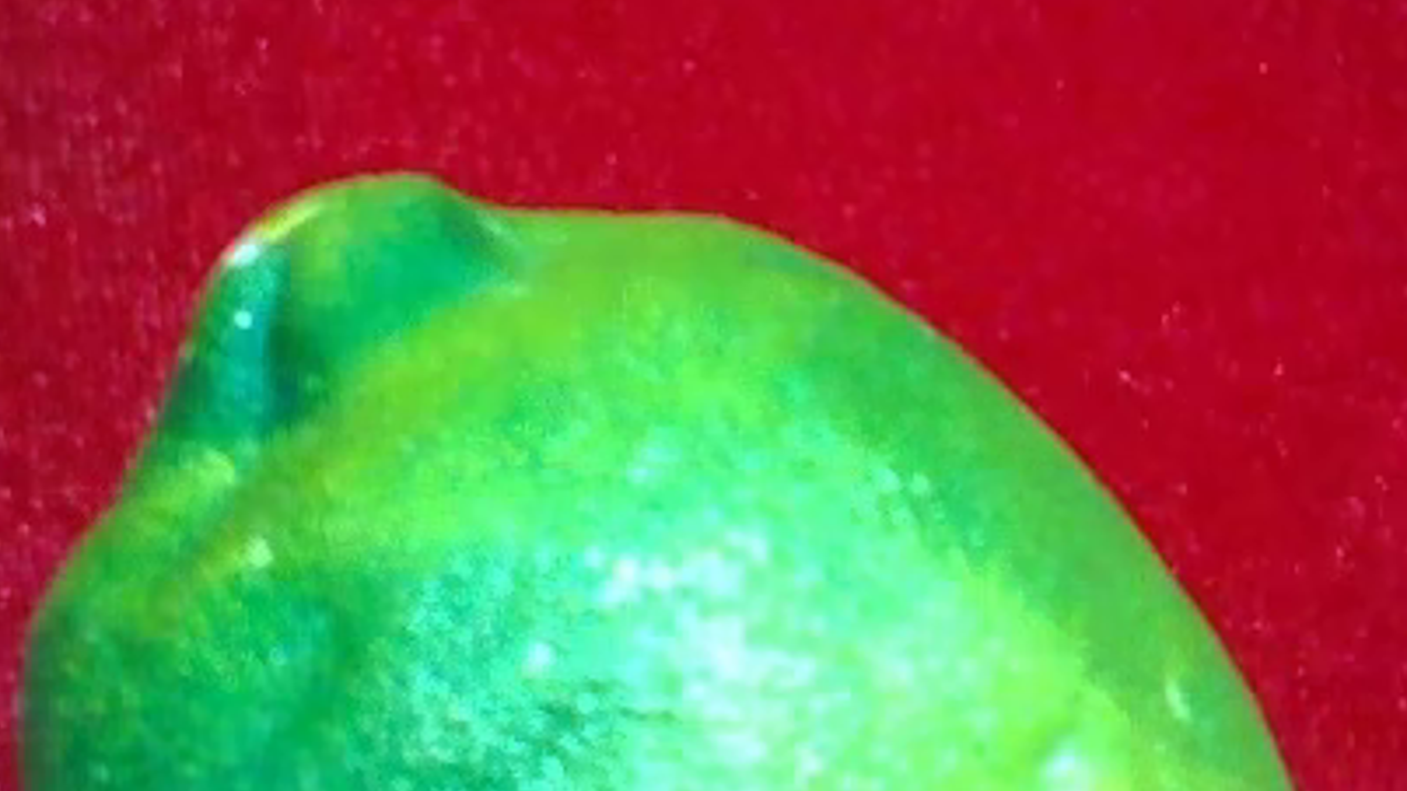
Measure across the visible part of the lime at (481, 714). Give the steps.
Physical size ≈ 6.1 cm
Opposite edges: (22, 714), (1261, 714)
Size in the image = 1261 - 22 = 1239 px
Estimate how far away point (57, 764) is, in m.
0.098
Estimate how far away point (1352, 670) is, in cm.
16.0
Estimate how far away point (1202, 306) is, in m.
0.154
